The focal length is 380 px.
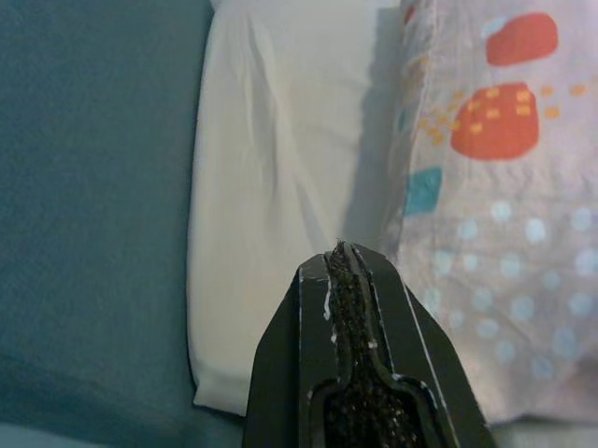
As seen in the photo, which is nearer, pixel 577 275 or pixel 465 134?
pixel 577 275

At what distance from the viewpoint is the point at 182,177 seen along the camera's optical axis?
50.3 centimetres

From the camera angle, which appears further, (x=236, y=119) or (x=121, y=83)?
(x=236, y=119)

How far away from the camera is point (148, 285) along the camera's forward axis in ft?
1.212

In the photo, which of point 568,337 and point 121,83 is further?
point 121,83

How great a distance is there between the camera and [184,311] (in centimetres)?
42.8

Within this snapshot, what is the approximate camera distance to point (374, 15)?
662 millimetres

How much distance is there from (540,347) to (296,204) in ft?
0.933

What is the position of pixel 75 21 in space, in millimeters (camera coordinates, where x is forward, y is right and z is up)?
(335, -196, 175)

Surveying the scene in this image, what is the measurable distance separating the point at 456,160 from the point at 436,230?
0.050m

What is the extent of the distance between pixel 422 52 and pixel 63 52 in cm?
31.0

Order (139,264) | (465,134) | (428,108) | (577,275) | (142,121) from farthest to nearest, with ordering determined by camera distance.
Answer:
(142,121), (139,264), (428,108), (465,134), (577,275)

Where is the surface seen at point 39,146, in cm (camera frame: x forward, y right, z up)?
(26.8, -18.2, 5.4)

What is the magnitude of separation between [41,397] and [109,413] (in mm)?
67

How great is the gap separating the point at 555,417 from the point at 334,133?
0.377 metres

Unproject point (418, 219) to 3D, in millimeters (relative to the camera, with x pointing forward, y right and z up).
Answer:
(262, 79, 2)

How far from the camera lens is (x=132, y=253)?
35.3 centimetres

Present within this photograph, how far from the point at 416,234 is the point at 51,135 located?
0.270 meters

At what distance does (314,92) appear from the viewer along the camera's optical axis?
1.870 ft

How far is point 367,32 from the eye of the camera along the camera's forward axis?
63.3 centimetres

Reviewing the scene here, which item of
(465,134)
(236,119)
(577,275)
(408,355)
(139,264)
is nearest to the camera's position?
(408,355)

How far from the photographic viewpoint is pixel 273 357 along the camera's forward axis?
66 millimetres

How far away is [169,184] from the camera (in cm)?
46.1
